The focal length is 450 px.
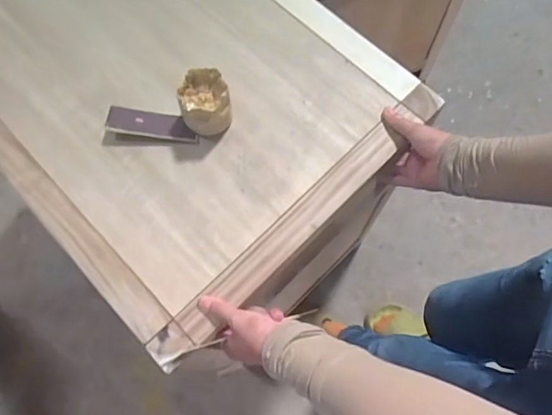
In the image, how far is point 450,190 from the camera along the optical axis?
0.488 metres

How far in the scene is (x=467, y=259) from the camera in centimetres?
125.2

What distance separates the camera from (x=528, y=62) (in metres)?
1.428

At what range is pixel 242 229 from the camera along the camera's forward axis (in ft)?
1.695

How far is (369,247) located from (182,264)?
815mm

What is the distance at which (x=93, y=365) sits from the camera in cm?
111.9

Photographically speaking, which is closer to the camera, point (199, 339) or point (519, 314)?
point (199, 339)

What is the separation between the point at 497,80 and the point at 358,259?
2.428 feet

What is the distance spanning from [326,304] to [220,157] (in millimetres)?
713

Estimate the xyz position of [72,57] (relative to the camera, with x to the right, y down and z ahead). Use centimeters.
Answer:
(-26.3, -19.3, 58.4)

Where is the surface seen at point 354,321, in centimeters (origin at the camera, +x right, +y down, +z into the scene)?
(19.8, 29.0, 114.8)

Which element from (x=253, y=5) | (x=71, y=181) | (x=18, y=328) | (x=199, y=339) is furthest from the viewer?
(x=18, y=328)

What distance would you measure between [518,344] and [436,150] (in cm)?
29.8

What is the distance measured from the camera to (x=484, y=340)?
2.164 ft

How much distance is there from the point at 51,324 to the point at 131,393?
0.273 metres

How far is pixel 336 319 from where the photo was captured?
44.68 inches

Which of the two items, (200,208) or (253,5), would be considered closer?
(200,208)

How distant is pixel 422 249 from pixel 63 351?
3.219 feet

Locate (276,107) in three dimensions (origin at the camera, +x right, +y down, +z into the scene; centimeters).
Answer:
(0.1, -12.6, 57.0)

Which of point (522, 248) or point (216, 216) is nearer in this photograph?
point (216, 216)

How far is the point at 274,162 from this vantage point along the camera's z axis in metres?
0.543

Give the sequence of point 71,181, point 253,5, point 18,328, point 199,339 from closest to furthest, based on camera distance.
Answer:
point 199,339, point 71,181, point 253,5, point 18,328

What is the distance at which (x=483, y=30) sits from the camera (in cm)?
145.1
